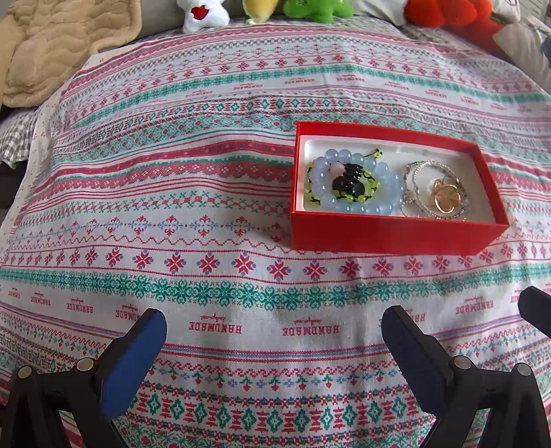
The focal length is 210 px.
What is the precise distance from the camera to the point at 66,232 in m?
0.194

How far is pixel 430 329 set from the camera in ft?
0.496

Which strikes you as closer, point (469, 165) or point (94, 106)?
point (469, 165)

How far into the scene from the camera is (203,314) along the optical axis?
0.543 ft

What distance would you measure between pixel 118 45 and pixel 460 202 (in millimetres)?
699

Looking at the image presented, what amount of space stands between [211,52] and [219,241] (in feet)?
1.063

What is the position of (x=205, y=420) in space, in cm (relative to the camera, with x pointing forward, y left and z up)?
(12.9, 4.7, -12.7)

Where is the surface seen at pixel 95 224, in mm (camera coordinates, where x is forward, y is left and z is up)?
(196, 172, 7)

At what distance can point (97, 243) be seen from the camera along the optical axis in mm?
186

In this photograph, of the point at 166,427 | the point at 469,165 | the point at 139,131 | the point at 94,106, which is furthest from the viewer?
the point at 94,106

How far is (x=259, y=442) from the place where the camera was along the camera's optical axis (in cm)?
12.1

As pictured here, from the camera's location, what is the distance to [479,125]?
0.246 m

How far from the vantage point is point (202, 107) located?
256 millimetres

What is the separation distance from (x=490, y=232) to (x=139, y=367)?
0.228 metres

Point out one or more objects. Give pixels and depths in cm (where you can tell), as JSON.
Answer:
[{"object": "pale blue bead bracelet", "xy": [358, 204]}, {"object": "red jewelry box", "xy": [395, 237], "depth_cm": 16.0}]

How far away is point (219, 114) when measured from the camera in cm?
25.2

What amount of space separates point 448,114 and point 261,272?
0.322 m

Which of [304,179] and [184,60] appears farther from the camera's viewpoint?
[184,60]
